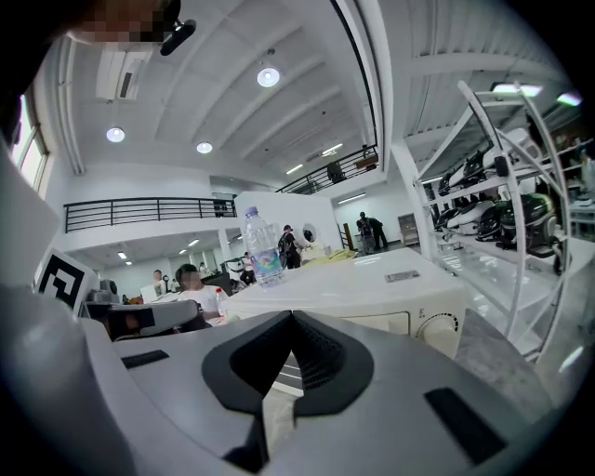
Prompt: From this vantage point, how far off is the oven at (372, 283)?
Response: approximately 0.6 feet

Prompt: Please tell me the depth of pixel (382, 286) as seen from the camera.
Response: approximately 0.5 feet

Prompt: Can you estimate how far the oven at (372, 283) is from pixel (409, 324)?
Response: approximately 0.3 feet

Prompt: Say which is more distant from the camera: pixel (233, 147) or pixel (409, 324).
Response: pixel (233, 147)

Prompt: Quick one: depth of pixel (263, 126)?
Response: approximately 13.8 feet

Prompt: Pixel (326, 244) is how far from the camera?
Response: approximately 12.5 feet

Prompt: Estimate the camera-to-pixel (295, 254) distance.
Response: approximately 12.5 feet

